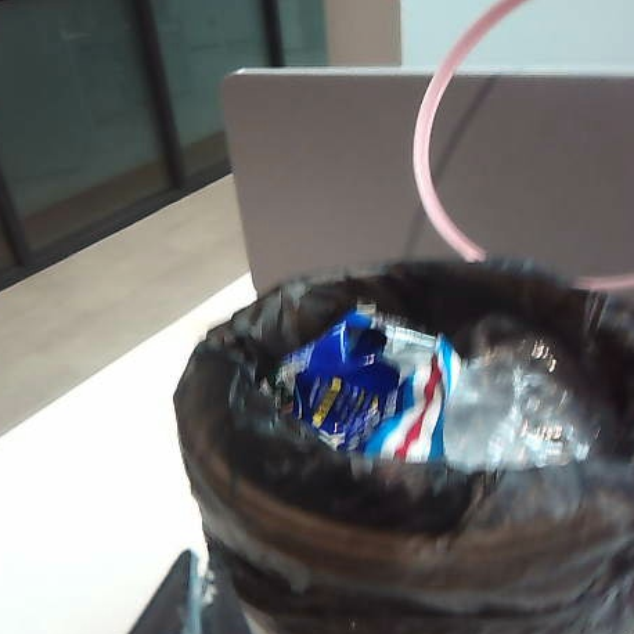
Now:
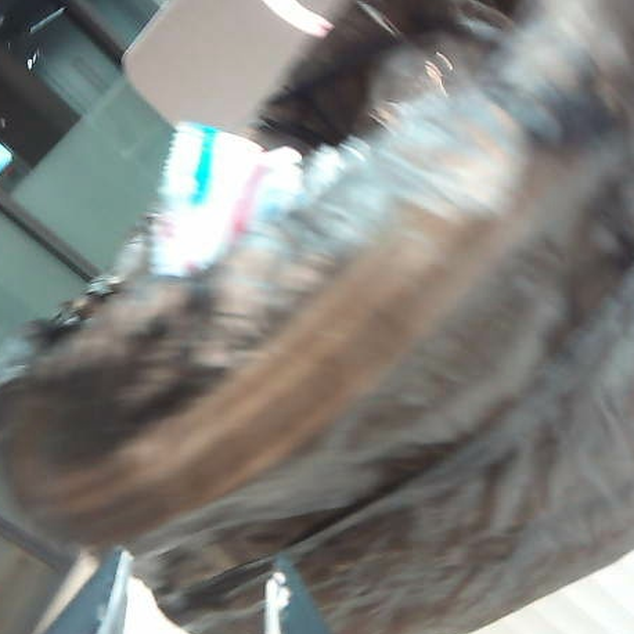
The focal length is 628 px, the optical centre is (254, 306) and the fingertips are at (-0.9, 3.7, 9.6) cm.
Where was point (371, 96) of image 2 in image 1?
[479, 323]
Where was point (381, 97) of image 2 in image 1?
[480, 329]
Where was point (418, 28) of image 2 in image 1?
[541, 324]
